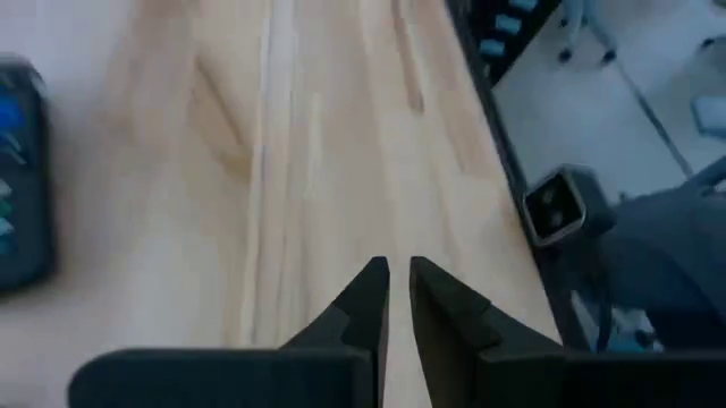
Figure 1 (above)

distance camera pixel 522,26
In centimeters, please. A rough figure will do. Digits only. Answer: 62
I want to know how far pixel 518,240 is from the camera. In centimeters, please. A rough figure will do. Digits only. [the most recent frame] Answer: 28
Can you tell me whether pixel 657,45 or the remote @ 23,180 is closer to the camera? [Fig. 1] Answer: remote @ 23,180
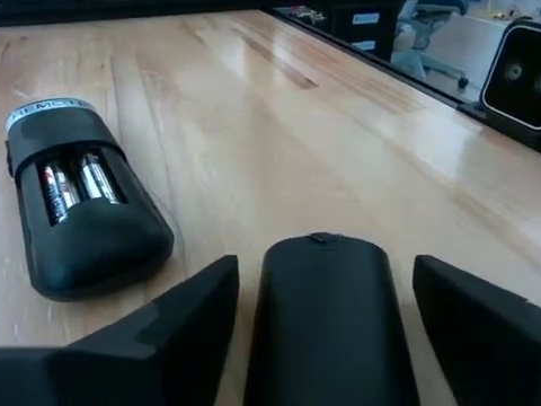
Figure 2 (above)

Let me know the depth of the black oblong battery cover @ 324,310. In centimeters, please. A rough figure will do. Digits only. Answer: 9
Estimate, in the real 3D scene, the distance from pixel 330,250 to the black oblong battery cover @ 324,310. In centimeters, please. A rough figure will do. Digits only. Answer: 2
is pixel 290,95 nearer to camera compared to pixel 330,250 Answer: Nope
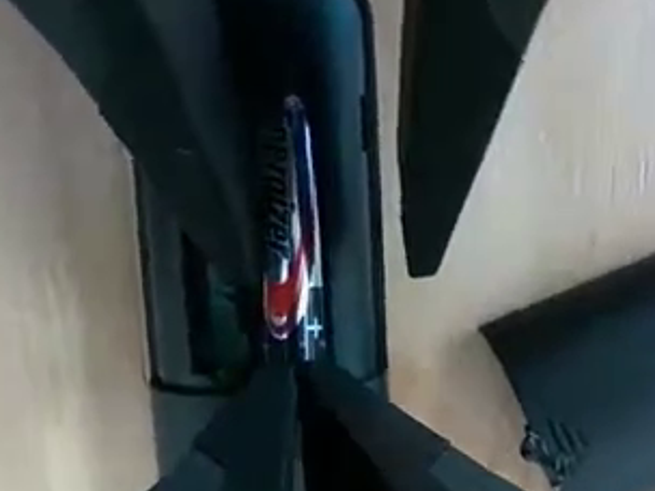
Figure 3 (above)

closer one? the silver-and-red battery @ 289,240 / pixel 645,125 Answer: silver-and-red battery @ 289,240
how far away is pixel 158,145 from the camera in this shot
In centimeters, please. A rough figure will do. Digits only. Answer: 9
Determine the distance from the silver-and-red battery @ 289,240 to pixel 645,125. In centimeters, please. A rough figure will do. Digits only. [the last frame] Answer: 7
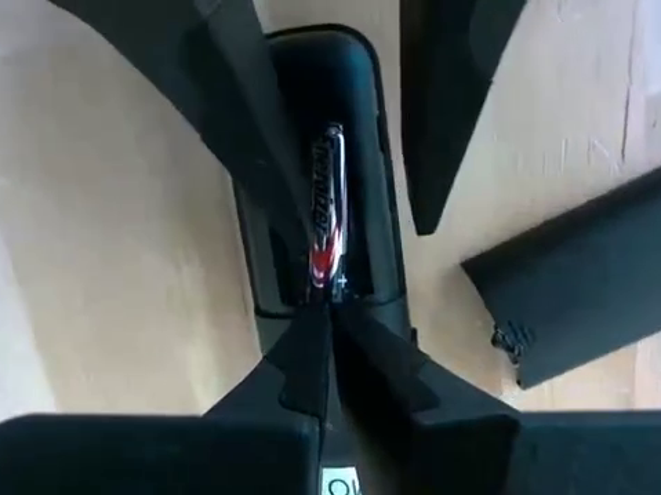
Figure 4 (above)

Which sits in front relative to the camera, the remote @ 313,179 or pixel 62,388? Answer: remote @ 313,179
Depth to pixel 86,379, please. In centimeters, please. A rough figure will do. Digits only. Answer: 13
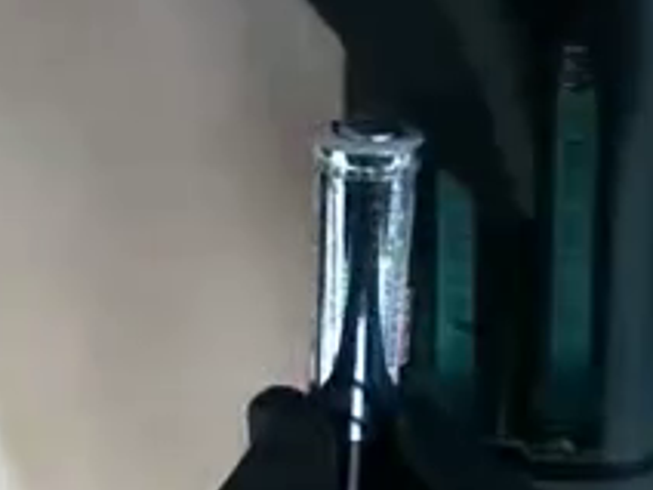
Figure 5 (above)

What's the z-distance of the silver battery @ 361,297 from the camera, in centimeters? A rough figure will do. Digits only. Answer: 10
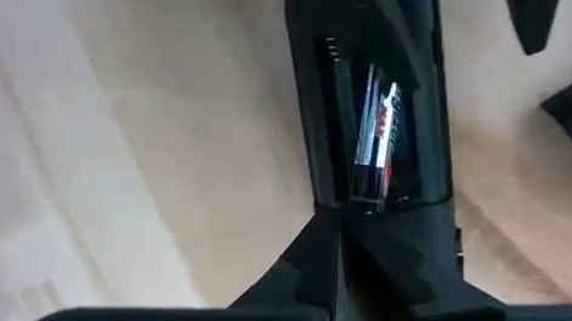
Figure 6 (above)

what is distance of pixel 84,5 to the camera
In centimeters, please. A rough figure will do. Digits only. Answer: 14
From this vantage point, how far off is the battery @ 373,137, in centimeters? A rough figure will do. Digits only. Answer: 10
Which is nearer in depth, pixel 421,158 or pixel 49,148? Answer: pixel 421,158
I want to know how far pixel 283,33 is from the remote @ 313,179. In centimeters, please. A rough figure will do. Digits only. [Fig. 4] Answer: 4
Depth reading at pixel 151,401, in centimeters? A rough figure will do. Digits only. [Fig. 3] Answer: 12
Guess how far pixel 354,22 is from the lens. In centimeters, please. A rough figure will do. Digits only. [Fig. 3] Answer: 11
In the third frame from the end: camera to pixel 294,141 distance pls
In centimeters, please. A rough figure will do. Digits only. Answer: 9
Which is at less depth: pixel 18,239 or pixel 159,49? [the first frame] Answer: pixel 18,239
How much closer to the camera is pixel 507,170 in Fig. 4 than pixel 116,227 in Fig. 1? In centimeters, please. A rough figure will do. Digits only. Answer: 7
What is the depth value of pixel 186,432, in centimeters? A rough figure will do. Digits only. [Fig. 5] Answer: 15
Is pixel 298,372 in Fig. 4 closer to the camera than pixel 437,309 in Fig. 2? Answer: Yep
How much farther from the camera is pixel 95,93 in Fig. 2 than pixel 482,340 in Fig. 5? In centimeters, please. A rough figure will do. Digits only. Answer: 15
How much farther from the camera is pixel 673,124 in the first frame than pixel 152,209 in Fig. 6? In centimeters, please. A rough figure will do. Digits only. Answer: 202
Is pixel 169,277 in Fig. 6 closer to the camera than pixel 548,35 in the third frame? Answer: Nope
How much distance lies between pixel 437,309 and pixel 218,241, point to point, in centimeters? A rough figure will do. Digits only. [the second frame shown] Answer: 8
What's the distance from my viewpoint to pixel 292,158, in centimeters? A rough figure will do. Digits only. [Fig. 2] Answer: 19
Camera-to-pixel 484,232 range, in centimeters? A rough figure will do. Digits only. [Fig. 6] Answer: 12
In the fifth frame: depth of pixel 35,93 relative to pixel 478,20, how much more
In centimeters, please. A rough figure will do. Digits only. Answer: 6
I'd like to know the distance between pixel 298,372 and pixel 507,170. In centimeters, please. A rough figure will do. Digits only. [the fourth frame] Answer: 9
